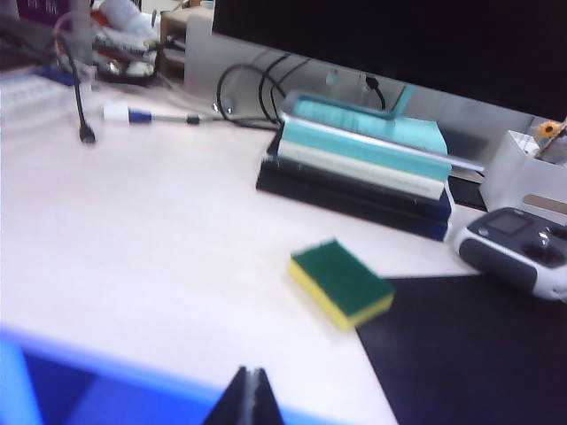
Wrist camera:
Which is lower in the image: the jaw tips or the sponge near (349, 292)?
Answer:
the jaw tips
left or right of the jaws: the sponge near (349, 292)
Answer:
right
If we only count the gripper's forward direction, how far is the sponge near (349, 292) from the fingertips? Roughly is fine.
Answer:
26 centimeters
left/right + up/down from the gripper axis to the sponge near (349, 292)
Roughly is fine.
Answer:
right by 7 centimeters, down by 20 centimeters
